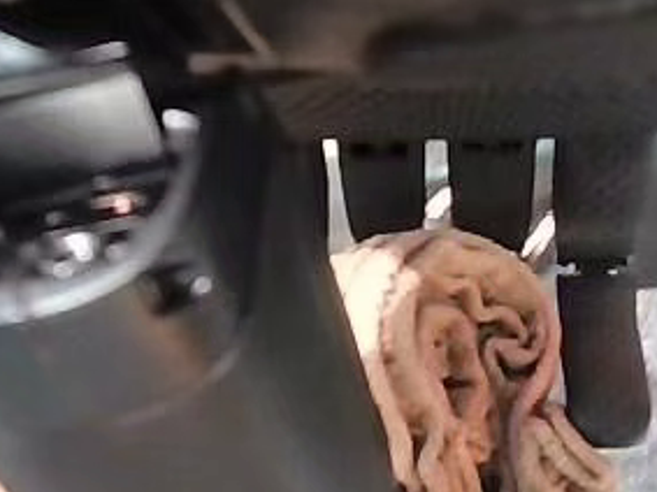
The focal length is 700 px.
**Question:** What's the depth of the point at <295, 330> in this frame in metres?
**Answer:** 0.067

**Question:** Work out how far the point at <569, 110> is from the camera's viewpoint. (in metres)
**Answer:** 0.068

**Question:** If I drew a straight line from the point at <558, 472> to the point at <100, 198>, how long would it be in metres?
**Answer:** 0.076

